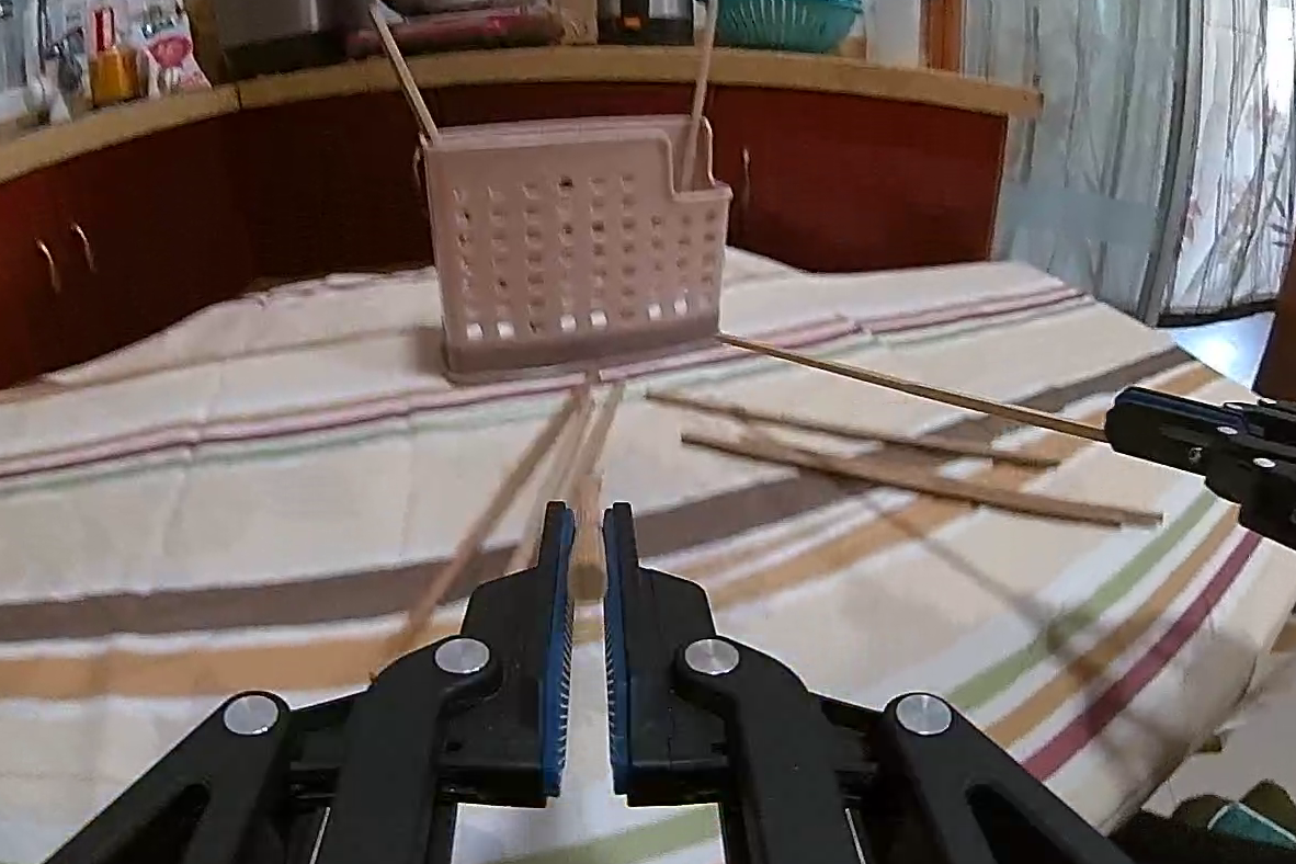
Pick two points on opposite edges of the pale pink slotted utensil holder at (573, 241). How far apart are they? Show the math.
Actual size ~ 17.7 cm
Edges: (436, 255), (727, 224)
Size in the image = sqrt((727 - 436)**2 + (255 - 224)**2) = 293 px
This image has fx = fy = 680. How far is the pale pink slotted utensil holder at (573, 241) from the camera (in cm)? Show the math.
Depth = focal length * actual size / size in the image = 680 * 17.7 / 293 = 41.1 cm
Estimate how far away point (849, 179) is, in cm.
75.4
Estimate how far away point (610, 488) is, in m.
0.311
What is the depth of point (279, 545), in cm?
27.2
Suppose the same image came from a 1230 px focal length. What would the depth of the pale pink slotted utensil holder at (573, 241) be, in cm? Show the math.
Depth = focal length * actual size / size in the image = 1230 * 17.7 / 293 = 74.3 cm
